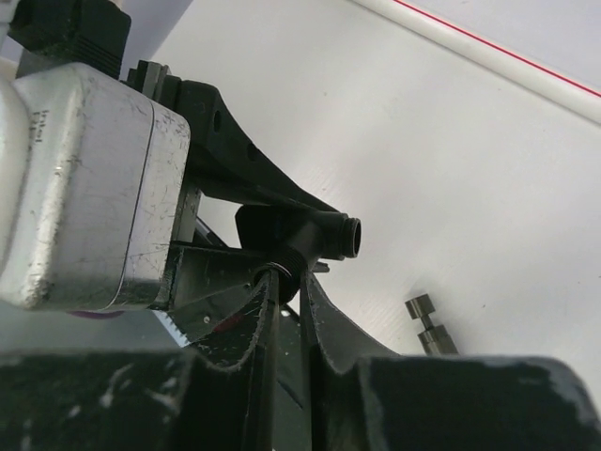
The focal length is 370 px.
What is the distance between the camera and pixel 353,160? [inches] About 16.3 inches
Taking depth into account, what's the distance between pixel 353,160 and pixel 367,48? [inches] About 5.5 inches
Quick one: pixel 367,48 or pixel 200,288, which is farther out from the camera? Pixel 367,48
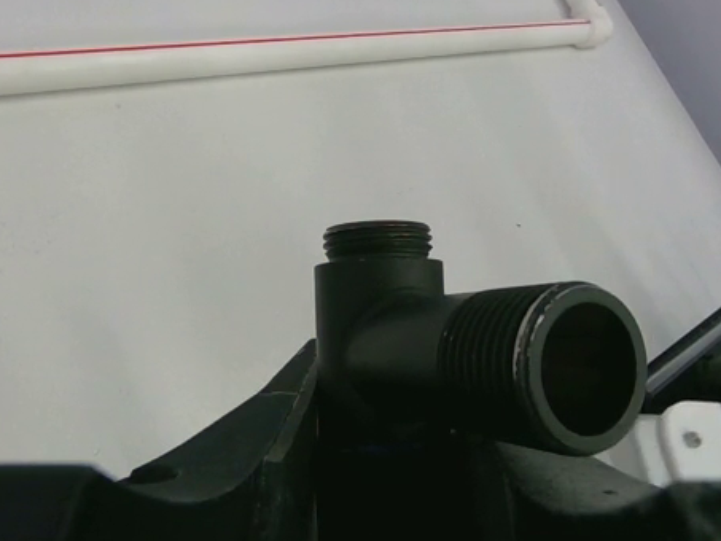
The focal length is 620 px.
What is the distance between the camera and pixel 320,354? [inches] About 4.4 inches
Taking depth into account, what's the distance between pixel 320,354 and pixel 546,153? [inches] About 19.9 inches
